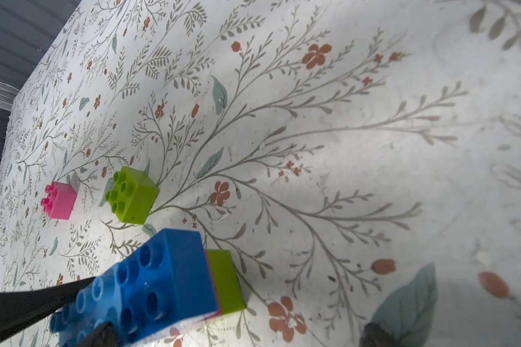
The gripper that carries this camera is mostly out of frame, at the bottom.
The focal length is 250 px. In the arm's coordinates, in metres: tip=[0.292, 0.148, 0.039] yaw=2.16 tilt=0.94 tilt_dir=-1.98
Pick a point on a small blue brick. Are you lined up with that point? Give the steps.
Small blue brick: pixel (156, 290)
Where the gripper would land if lowered vertically: (283, 322)
Gap right in the picture ≈ -0.018 m
Gap up in the picture ≈ 0.016 m
Picture right, in the arm's axes = (cos(yaw), sin(yaw)) = (cos(2.16), sin(2.16)) = (-0.556, 0.831)
Picture up, in the arm's axes = (-sin(yaw), cos(yaw)) = (-0.831, -0.556)
Move = gap right · picture right + gap up · picture up = -0.018 · (-0.556, 0.831) + 0.016 · (-0.831, -0.556) = (-0.003, -0.024) m
New position = tip + move = (0.292, 0.148) + (-0.003, -0.024) = (0.289, 0.124) m
Distance to move = √((-0.003)² + (-0.024)²) = 0.024 m
Lined up (within 0.02 m)? 0.024 ≥ 0.02, so no
